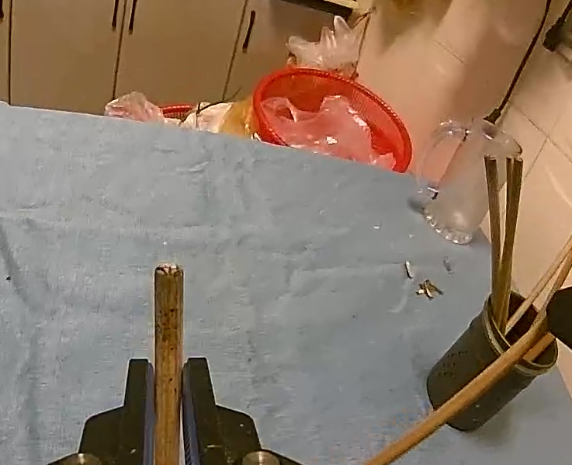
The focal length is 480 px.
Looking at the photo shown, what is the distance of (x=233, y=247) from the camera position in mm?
447

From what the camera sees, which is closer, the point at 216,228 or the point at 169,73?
the point at 216,228

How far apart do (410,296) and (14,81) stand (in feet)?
4.718

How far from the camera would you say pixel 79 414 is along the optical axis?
266mm

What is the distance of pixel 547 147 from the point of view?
0.685 metres

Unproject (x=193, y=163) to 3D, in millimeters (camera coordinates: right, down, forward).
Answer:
(-104, -79, 535)

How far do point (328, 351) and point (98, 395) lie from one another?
0.628 feet

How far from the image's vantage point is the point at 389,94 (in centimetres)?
119.0

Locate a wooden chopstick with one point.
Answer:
(166, 339)

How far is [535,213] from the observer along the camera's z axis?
0.701 metres

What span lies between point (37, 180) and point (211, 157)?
0.685 ft

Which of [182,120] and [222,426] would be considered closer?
[222,426]

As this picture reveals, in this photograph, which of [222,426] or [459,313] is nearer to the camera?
[222,426]

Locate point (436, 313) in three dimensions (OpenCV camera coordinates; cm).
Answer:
(16.3, 8.2, 48.4)

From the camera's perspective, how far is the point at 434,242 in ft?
1.943

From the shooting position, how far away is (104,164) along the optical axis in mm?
478

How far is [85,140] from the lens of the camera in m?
0.500

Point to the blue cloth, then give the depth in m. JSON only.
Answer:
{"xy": [83, 261], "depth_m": 0.365}

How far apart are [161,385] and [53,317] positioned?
25.0 cm
